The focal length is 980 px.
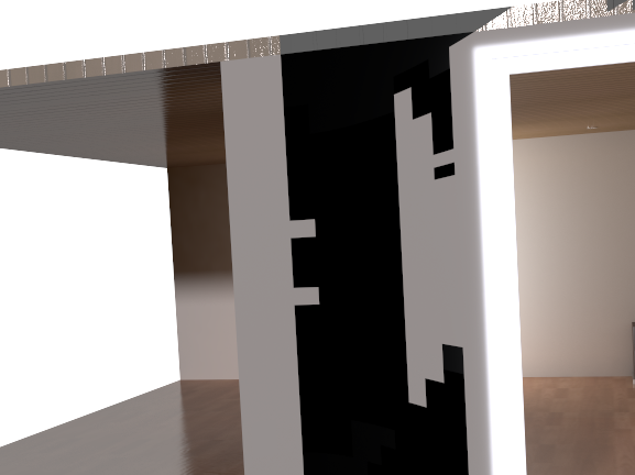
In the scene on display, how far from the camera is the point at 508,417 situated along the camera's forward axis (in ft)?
16.1

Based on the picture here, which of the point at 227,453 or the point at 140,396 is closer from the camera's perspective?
the point at 227,453

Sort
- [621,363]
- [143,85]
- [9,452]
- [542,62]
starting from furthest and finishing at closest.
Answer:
1. [621,363]
2. [9,452]
3. [143,85]
4. [542,62]

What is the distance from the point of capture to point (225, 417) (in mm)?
9543

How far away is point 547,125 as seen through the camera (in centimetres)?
981

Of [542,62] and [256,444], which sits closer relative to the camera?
[542,62]

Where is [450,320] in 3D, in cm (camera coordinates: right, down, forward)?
(68, 42, 496)

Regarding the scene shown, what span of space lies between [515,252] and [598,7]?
123cm

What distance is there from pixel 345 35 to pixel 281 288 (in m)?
1.36

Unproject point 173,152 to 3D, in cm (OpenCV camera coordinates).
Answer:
(-152, -89, 1028)

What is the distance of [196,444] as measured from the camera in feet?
27.2

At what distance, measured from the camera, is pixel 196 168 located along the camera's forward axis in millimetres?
12243

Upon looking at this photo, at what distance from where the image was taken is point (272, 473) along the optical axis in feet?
17.2

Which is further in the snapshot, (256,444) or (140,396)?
(140,396)

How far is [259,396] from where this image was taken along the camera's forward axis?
5.26 meters

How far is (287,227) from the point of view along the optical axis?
5200 mm

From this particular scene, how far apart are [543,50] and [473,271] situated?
1.13 meters

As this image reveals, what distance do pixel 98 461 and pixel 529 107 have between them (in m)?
4.58

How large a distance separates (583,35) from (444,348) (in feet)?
5.46

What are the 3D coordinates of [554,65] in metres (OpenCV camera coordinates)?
(1.15, -0.83, 4.83)

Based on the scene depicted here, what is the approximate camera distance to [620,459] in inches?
278

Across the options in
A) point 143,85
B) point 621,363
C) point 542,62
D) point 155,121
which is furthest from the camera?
point 621,363

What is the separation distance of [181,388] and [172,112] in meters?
5.20
